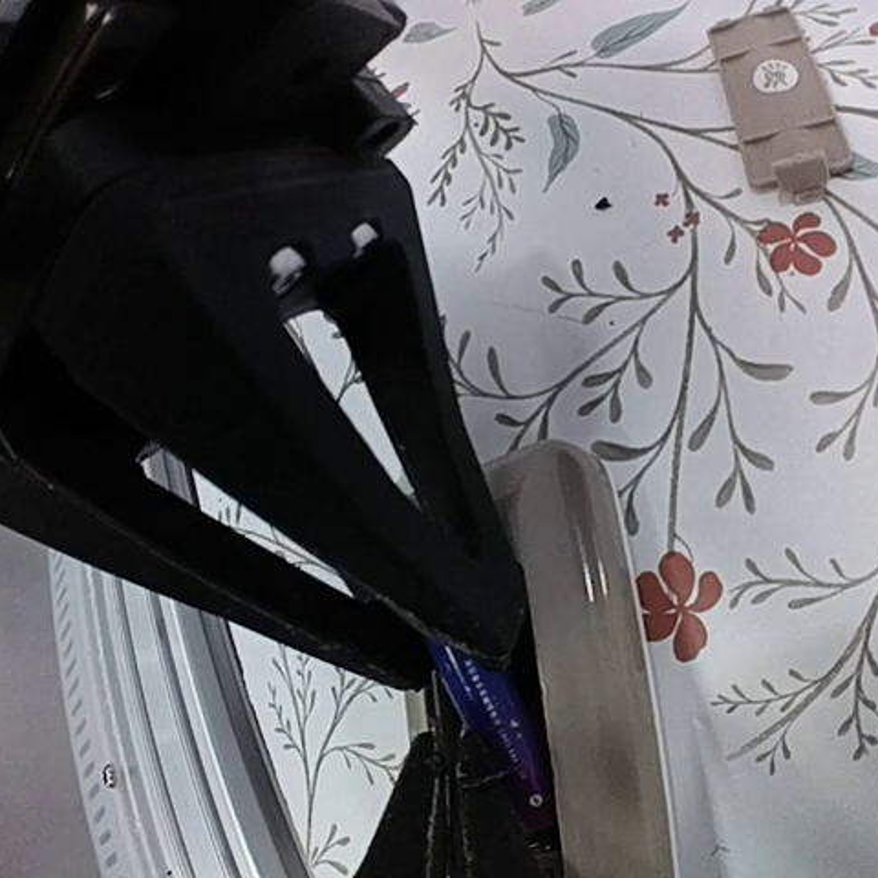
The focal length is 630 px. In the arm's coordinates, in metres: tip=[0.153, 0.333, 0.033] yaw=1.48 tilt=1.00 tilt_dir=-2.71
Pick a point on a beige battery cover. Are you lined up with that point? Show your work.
Beige battery cover: at (791, 136)
Where the gripper would land, going straight down: (532, 736)
Gap right in the picture ~ 0.077 m
Gap up in the picture ~ 0.111 m
Picture right, in the arm's axes = (cos(yaw), sin(yaw)) = (cos(1.48), sin(1.48)) = (0.091, 0.996)
Picture up, in the arm's axes = (-sin(yaw), cos(yaw)) = (-0.996, 0.091)
Move = gap right * picture right + gap up * picture up = 0.077 * (0.091, 0.996) + 0.111 * (-0.996, 0.091) = (-0.104, 0.087) m
Target = tip + move = (0.153, 0.333) + (-0.104, 0.087) = (0.049, 0.420) m
Length of the move = sqrt((-0.104)**2 + 0.087**2) = 0.136 m
Lined up (within 0.02 m)? 0.136 >= 0.02, so no
